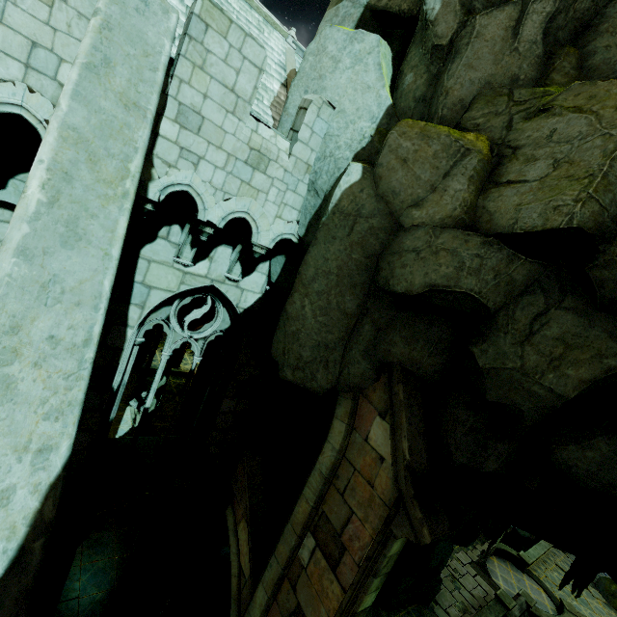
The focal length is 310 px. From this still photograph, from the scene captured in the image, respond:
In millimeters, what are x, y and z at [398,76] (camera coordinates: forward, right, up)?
(7070, 2066, 5314)

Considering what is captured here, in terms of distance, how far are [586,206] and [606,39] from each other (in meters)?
4.29

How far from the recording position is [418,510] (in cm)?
519

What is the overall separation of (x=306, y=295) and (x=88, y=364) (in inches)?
179

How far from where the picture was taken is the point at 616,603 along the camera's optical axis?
24.8 metres

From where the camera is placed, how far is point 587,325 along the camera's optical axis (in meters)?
4.53

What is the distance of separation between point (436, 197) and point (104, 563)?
1636cm

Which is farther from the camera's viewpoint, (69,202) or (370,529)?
(370,529)

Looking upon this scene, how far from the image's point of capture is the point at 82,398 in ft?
9.15

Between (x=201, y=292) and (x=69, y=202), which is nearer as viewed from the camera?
(x=69, y=202)

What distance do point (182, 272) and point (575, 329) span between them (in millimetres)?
7409

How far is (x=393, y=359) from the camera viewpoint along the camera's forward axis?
609 centimetres

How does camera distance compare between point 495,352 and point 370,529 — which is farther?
point 370,529

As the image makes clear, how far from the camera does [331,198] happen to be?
6.28m

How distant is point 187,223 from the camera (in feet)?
21.8

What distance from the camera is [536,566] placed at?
84.7 feet

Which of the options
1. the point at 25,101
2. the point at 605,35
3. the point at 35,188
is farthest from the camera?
the point at 605,35

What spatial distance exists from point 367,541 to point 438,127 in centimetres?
788

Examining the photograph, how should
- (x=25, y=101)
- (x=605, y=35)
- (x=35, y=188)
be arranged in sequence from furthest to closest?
1. (x=605, y=35)
2. (x=25, y=101)
3. (x=35, y=188)

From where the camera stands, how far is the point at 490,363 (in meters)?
4.98

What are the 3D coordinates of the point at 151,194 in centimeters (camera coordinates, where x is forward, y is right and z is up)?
(550, -279, 204)

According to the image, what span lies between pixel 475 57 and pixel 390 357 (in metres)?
6.03

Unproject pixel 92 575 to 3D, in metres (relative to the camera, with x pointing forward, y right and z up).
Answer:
(11.05, -7.76, -9.55)
